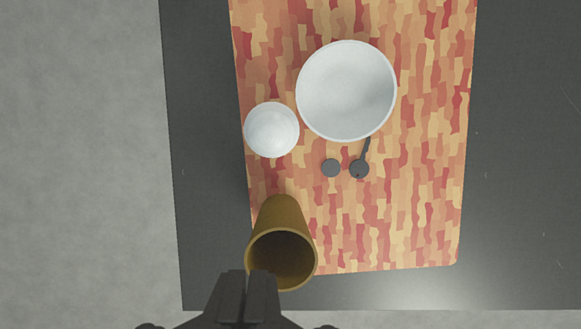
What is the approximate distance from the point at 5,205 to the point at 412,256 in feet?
4.894

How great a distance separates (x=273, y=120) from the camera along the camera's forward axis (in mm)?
401

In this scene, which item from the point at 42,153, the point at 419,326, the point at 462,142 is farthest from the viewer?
the point at 419,326

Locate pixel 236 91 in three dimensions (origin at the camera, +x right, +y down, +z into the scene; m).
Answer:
(-0.059, -0.080, 0.445)

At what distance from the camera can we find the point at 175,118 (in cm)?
45.3

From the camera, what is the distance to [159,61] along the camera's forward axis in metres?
1.297

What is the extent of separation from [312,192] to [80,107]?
113.6cm

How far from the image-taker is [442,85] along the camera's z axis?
44.9 centimetres

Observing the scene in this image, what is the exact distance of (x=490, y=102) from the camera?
458mm

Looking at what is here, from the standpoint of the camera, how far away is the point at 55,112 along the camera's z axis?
4.395 ft

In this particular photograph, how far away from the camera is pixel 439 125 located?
0.464 metres

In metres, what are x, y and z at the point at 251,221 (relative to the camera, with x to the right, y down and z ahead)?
(-0.048, 0.070, 0.497)

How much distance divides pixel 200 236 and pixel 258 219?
11.0cm

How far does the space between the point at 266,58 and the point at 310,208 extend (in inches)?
7.23

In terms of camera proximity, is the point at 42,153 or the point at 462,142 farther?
the point at 42,153

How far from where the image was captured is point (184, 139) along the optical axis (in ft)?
1.512

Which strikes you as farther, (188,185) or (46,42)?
(46,42)

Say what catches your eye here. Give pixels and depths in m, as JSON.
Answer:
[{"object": "key", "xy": [360, 163], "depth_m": 0.473}, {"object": "cup", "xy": [282, 245], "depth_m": 0.469}, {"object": "coin", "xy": [331, 168], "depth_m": 0.475}, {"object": "ball", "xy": [271, 129], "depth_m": 0.400}, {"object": "bowl", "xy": [346, 90], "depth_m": 0.444}]
